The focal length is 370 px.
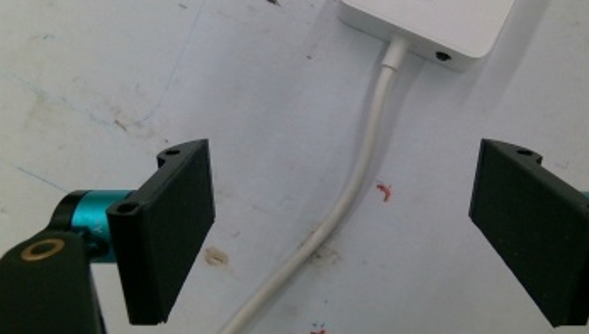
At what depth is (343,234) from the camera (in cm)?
22.3

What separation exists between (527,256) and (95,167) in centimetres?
24.7

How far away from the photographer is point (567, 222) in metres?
0.07

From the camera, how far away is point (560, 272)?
7.3cm

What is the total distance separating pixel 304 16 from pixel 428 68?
8.1 centimetres

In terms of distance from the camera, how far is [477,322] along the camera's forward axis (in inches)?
8.40

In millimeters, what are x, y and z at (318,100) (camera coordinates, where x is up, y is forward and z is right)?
(40, 223, 15)

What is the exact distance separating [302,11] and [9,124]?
8.30 inches

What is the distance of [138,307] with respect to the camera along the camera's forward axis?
3.04 inches

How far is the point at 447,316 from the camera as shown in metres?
0.22

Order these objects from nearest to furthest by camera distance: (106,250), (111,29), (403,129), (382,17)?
(106,250) → (382,17) → (403,129) → (111,29)

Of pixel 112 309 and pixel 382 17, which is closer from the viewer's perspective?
pixel 382 17

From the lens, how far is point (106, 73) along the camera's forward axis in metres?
0.24

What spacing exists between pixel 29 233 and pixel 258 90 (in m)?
0.18

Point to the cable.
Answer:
(350, 200)

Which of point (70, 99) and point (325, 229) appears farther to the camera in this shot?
point (70, 99)

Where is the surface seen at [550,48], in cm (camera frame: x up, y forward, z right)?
(6.8, 20.1, 14.7)

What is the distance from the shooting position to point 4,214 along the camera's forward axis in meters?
0.26
